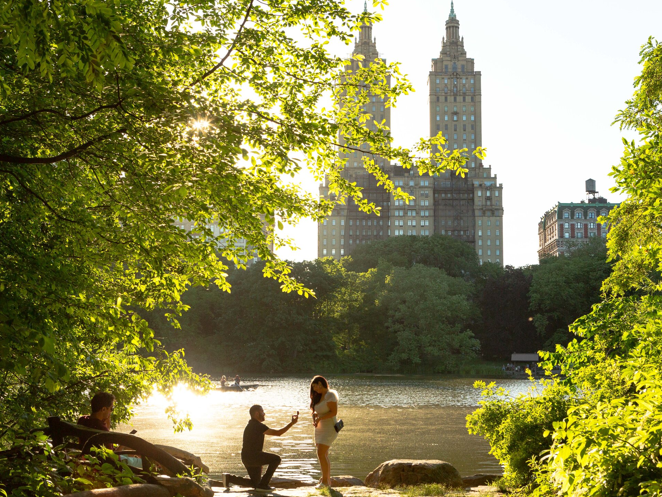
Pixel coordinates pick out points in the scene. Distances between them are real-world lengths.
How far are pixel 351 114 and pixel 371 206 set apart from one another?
1.19 m

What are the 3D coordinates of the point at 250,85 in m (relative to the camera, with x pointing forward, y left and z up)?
(7.26, 0.88, 1.79)

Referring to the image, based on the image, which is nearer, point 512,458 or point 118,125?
point 118,125

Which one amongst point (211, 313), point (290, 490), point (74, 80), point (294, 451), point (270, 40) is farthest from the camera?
point (211, 313)

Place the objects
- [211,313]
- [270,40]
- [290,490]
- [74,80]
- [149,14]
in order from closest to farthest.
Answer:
[74,80]
[149,14]
[270,40]
[290,490]
[211,313]

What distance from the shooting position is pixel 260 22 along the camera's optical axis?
23.5ft

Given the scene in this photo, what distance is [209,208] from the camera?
6.00m

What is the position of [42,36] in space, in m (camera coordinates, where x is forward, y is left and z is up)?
(3.47, 1.51, 1.11)

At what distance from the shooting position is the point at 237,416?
973 inches

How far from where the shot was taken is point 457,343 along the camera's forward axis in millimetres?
64927

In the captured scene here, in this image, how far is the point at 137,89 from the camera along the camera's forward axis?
15.8ft

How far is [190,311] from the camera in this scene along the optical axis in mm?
66395

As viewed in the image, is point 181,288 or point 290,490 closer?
point 181,288

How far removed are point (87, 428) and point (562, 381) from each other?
6.45 metres

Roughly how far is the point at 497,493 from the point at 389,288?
61.3m

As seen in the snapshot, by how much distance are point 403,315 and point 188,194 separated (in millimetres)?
62863

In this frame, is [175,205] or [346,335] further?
[346,335]

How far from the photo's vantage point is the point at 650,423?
359cm

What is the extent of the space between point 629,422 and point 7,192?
4.95 meters

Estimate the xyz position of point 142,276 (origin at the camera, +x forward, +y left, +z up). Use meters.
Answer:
(7.40, 2.09, -0.31)

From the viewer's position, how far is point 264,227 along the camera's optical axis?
7.79 meters

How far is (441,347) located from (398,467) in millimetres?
56001

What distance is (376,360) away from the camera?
6755cm
